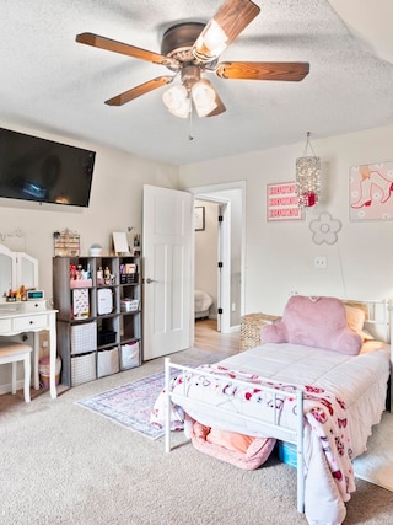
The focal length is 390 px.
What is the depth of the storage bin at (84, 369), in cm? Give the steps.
Endpoints: (94, 352), (72, 385)
Actual size ≈ 37.7 cm
Size in the image = √((94 - 72)² + (385 - 352)²) = 40 px
Distance = focal length × actual size / size in the image = 390 × 37.7 / 40 = 367.6 cm
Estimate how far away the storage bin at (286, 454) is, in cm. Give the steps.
Endpoints: (287, 442), (287, 465)
Actual size ≈ 13.2 cm
Size in the image = 465 - 442 = 23 px
Distance = focal length × actual size / size in the image = 390 × 13.2 / 23 = 223.8 cm
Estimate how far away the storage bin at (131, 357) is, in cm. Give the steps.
Endpoints: (130, 342), (130, 368)
Actual size ≈ 27.6 cm
Size in the image = 368 - 342 = 26 px
Distance = focal length × actual size / size in the image = 390 × 27.6 / 26 = 414.0 cm
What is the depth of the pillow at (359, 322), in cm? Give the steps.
Endpoints: (354, 302), (363, 340)
Actual size ≈ 33.9 cm
Size in the image = √((363 - 354)² + (340 - 302)²) = 39 px
Distance = focal length × actual size / size in the image = 390 × 33.9 / 39 = 339.0 cm
